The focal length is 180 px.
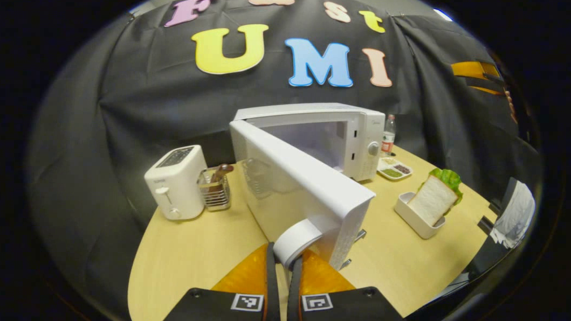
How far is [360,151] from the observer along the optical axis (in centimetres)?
52.5

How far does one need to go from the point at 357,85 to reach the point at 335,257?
977 mm

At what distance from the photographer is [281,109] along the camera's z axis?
49.6 centimetres

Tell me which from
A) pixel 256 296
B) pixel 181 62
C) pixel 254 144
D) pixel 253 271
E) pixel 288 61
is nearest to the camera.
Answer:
pixel 256 296

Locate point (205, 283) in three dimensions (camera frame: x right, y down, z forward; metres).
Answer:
(-0.162, 0.277, 0.231)

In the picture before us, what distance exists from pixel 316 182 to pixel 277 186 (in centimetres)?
6.6

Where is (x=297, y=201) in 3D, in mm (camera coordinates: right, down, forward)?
(10, 38, 140)

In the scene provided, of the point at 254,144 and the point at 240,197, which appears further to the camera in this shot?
the point at 240,197

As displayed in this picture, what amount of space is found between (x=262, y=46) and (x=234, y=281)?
0.879 m

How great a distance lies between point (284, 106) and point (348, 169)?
332mm

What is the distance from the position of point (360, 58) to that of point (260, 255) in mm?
1085

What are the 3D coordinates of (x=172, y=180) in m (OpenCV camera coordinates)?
(-0.284, 0.052, 0.365)

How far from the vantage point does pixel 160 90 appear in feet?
1.755

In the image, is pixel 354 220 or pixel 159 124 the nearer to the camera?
pixel 354 220

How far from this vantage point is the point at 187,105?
0.609 meters

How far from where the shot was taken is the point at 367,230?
1.203 feet

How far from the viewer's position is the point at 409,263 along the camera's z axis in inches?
9.38

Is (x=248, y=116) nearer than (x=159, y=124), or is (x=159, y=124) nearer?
(x=248, y=116)

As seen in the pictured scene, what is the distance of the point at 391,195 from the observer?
1.628ft

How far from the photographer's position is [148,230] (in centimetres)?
35.7

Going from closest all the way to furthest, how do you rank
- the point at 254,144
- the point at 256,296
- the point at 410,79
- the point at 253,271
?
the point at 256,296, the point at 253,271, the point at 254,144, the point at 410,79

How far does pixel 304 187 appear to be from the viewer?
12.4 cm

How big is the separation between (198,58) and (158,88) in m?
0.220
